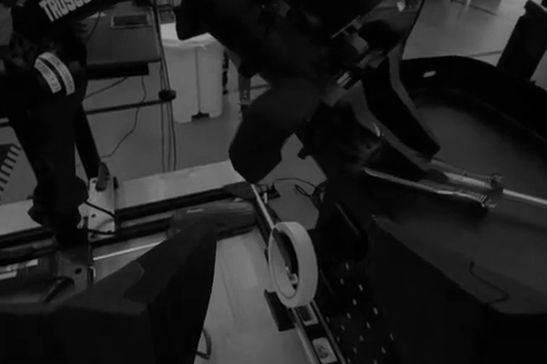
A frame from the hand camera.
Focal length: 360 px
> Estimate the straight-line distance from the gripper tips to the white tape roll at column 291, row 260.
That's about 31.7cm.
